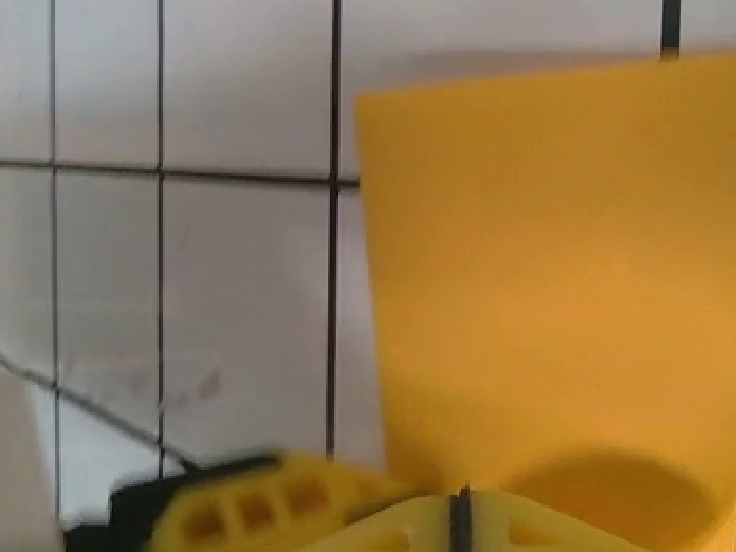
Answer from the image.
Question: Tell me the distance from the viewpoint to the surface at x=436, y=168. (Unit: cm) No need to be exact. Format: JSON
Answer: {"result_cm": 20}

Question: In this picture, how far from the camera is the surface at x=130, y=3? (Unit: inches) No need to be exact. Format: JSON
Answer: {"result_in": 12}

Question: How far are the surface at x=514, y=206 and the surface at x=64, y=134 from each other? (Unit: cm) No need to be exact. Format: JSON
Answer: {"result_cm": 25}

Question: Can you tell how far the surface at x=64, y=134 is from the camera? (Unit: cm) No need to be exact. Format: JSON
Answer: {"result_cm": 37}

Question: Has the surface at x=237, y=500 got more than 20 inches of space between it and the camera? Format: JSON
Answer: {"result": false}

